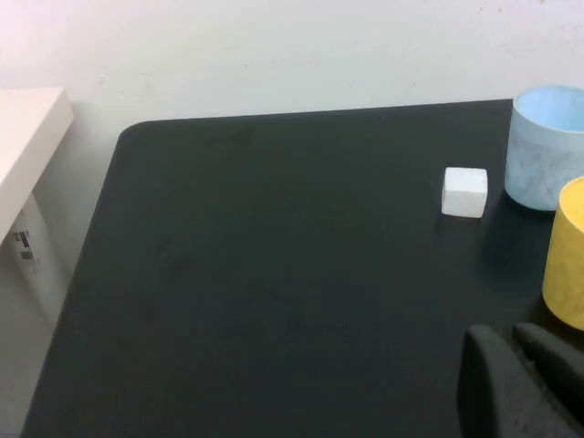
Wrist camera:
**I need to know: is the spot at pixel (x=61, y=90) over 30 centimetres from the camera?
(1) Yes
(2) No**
1

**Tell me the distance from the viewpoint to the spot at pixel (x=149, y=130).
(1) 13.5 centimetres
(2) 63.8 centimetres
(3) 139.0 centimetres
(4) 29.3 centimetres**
2

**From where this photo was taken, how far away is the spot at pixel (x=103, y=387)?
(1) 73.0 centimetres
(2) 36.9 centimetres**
2

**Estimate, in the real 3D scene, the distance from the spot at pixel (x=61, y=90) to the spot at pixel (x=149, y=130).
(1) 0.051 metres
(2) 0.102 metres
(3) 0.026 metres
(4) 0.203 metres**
2

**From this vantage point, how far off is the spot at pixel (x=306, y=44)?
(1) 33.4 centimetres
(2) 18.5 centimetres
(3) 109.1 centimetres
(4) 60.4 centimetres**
4

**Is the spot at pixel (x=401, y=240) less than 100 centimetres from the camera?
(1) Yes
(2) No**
1

